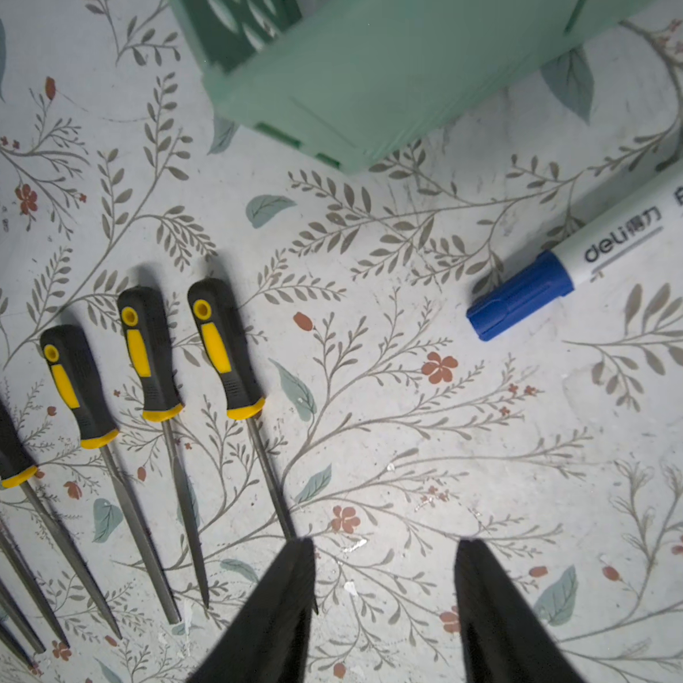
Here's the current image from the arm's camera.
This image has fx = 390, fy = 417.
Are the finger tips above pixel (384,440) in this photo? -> No.
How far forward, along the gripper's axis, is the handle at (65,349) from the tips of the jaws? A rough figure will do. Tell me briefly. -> 110 millimeters ahead.
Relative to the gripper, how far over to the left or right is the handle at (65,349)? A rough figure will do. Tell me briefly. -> Probably 166 millimeters left.
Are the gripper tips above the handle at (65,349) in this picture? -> No.
